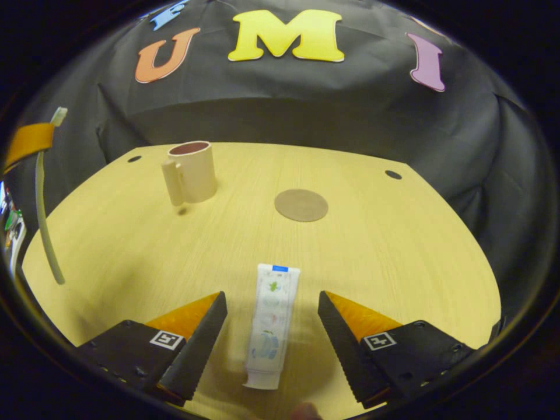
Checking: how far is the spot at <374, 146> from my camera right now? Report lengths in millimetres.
522
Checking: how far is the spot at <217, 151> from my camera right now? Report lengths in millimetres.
502
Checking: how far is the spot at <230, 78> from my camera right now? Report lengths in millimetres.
420
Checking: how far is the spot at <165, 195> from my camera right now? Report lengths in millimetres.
313
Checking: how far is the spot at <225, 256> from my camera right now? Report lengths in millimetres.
216
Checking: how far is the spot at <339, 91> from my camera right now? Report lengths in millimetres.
414
